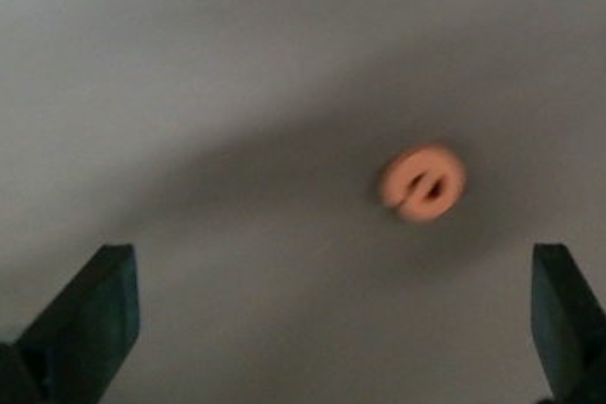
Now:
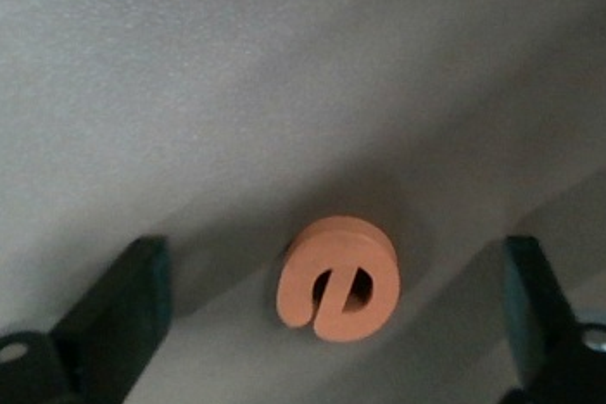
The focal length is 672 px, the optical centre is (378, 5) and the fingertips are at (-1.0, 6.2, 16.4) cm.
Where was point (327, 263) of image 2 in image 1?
[424, 170]
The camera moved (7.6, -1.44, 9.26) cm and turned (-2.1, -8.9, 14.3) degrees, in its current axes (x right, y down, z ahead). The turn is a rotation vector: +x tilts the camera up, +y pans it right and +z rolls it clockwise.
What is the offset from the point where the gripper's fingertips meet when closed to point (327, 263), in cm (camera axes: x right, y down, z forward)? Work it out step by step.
Same point in image 1: (424, 170)
Lens distortion: small
Corrected for the turn = (424, 170) rotated by (2.1, 8.9, -14.3) degrees = (567, 119)
Disparity in x = 567 − 327 = 240 px
Pixels from centre = 567 − 378 = 189 px
Depth = (focal length × move right − pixels from centre × move ahead) / disparity = (672 × 7.6 − 189 × 9.26) / 240 = (5107.2 − 1750.14) / 240 = 3357.06 / 240 = 14.0 cm
Right of the camera = (x − centre x) × depth / focal length = (327 − 378) × 14.0 / 672 = -1.1 cm
Down from the camera = (y − centre y) × depth / focal length = (263 − 5) × 14.0 / 672 = 5.4 cm
Offset = (right, down, depth) − fingertips = (-1.1, 5.4, 14.0) − (-1.0, 6.2, 16.4) = (-0.1, -0.8, -2.4) cm
Between the fingers? maybe
